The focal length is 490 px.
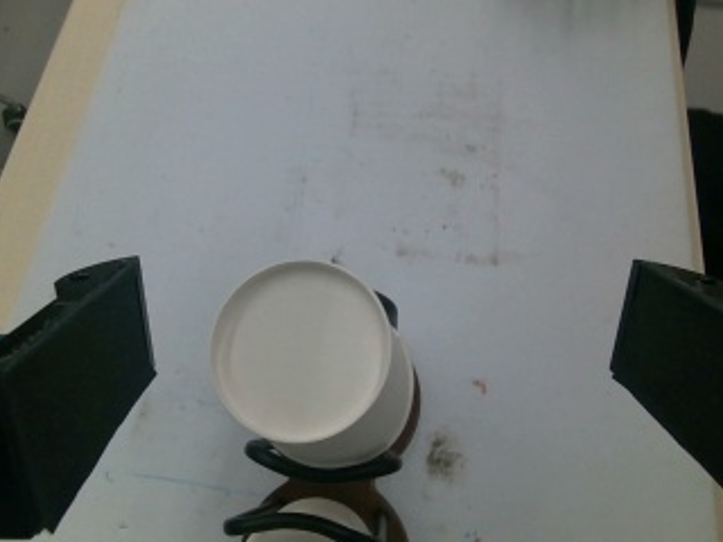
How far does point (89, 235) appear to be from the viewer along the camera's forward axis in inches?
14.96

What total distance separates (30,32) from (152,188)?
131.6 centimetres

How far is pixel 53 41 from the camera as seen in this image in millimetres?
1277

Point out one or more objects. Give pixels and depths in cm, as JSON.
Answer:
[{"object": "inverted white cup", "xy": [310, 360], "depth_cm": 14.8}]

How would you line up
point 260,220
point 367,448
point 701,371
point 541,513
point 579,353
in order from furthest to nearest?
point 260,220 → point 579,353 → point 541,513 → point 367,448 → point 701,371

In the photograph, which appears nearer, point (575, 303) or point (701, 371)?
point (701, 371)

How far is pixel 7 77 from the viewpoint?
1.244 m

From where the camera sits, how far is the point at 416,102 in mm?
416

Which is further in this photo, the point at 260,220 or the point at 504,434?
the point at 260,220

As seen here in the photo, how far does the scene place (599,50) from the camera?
43.2 cm

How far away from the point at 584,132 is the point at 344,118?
194mm

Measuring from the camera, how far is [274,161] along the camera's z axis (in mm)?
399

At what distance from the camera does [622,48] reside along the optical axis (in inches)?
17.02

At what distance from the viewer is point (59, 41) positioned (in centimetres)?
46.9

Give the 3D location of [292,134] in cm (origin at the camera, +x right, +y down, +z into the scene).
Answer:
(-5.8, -11.5, 40.8)

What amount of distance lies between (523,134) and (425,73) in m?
0.099

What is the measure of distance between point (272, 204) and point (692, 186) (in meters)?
0.325

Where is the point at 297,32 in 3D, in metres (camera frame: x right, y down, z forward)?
(-0.060, -0.220, 0.447)
